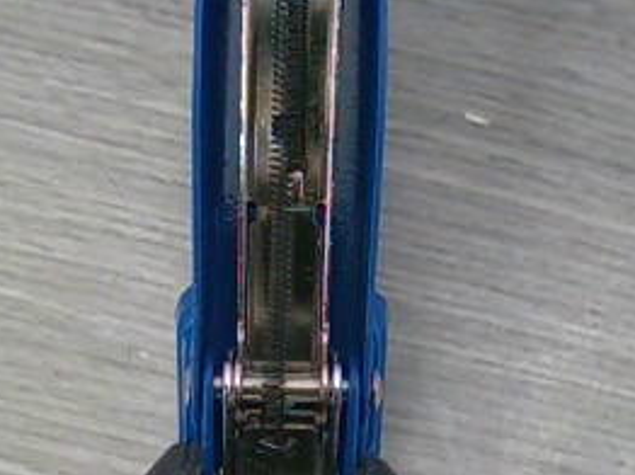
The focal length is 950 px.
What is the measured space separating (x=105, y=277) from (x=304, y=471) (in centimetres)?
7.0

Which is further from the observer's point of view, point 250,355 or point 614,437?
point 614,437

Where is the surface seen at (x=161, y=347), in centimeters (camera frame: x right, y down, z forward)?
(-3.0, 2.1, 17.9)

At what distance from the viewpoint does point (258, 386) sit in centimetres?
12.1

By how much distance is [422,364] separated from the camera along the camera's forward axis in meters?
0.177

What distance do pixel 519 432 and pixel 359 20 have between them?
0.091m

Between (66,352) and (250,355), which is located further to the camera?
(66,352)

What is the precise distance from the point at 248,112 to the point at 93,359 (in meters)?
0.081

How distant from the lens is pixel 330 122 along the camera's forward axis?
0.119 m

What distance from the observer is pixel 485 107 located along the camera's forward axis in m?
0.169

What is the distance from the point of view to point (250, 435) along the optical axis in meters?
0.122

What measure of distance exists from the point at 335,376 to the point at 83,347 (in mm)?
74

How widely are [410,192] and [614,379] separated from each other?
0.052 metres

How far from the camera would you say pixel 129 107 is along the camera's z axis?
0.564ft

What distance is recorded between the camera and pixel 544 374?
0.177 meters

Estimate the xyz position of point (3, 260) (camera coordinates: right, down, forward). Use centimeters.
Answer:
(-5.9, 0.4, 17.8)

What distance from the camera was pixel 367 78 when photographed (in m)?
0.124

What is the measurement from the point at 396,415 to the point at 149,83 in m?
0.076

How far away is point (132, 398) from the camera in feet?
0.594

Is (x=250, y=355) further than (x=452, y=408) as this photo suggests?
No

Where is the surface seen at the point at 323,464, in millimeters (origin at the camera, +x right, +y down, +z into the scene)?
(1, 30, 124)
